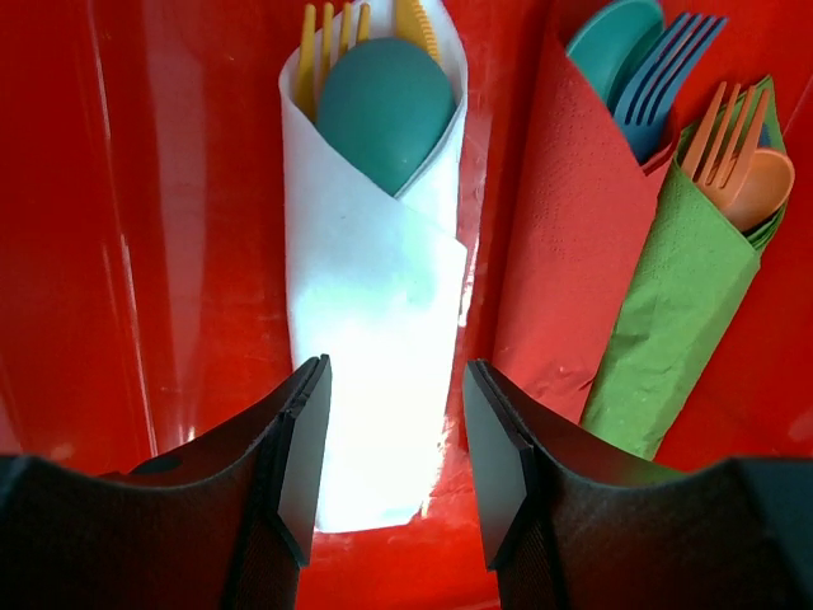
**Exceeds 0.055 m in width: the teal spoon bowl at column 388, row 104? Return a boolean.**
false

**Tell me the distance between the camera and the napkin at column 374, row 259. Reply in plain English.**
It's roughly 0.160 m from the lens.

